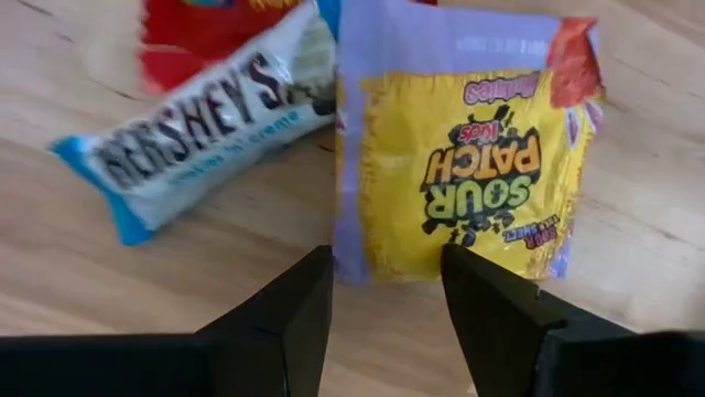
Prompt: Relative to the gripper, how far over to the left or right is the red packet at pixel (x=204, y=27)?
Response: 2 in to the left

Prompt: To point the jaws dead-on at the yellow Sour Patch packet at pixel (x=468, y=165), how much should they move horizontally and vertically in the gripper frame?
Response: 1 in to the right, then 1 in up

